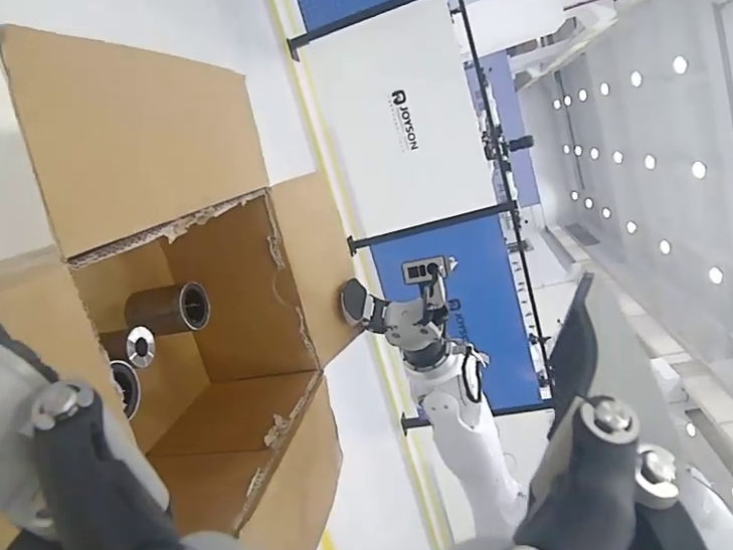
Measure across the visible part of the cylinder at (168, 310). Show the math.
True span ≈ 8.3 cm
Opposite edges: (125, 318), (208, 303)
Span in the image = √((208 - 125)² + (318 - 303)²) = 84 px
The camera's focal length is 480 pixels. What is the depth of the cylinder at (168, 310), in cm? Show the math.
Depth = focal length × true span / span in the image = 480 × 8.3 / 84 = 47.4 cm
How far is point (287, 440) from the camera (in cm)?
45.8
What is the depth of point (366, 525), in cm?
261.4
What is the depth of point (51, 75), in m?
0.247
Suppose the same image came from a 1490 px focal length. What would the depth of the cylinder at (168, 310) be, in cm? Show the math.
Depth = focal length × true span / span in the image = 1490 × 8.3 / 84 = 147.2 cm
